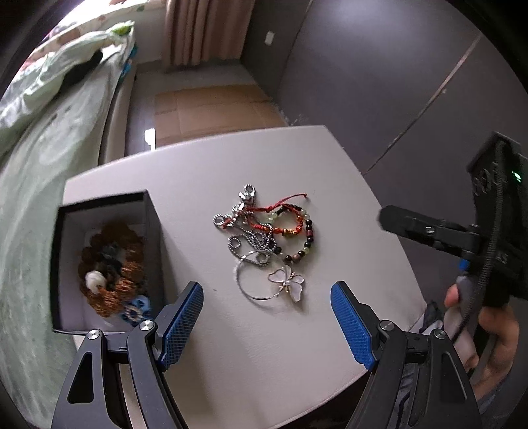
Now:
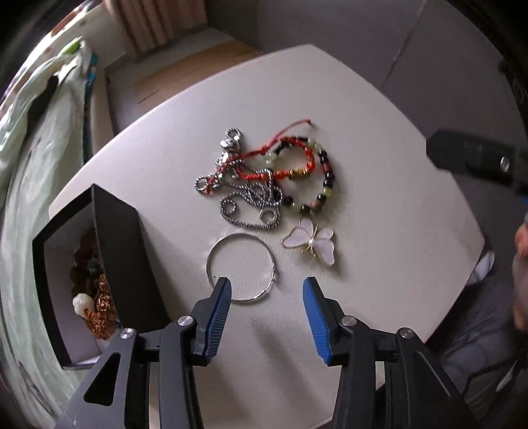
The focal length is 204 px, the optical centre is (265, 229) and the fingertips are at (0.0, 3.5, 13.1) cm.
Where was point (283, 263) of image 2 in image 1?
[265, 291]
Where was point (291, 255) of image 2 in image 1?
[272, 287]
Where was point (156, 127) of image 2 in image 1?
[186, 158]
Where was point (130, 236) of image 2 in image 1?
[155, 241]
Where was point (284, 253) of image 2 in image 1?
[267, 284]
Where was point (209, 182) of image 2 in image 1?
[225, 221]
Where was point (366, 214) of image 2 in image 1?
[330, 271]
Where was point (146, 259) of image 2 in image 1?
[160, 263]
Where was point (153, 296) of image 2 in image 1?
[162, 293]
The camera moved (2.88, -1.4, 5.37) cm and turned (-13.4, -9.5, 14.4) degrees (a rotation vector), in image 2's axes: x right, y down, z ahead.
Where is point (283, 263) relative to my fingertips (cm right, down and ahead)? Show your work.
In image 1: (265, 291)
Lens distortion: too large to triangulate
Depth ≈ 14.4 cm
Right of the camera = (x - centre x) * depth / focal length = (283 - 265) * 14.4 / 204 = 1.3 cm
Down from the camera = (y - centre y) * depth / focal length = (263 - 229) * 14.4 / 204 = 2.4 cm
From the fingertips = (right, down, depth) - fingertips = (1.3, 2.4, 14.4) - (0.0, 3.5, 13.1) = (1.3, -1.1, 1.3) cm
Between the fingers? no
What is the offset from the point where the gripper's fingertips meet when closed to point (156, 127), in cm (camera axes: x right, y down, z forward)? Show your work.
In image 1: (186, 158)
Lens distortion: too large to triangulate
Depth ≈ 17.0 cm
Right of the camera ≈ -11.3 cm
Down from the camera ≈ -10.6 cm
From the fingertips = (right, down, depth) - fingertips = (-11.3, -10.6, 17.0) - (0.0, 3.5, 13.1) = (-11.3, -14.1, 3.9) cm
Between the fingers? no
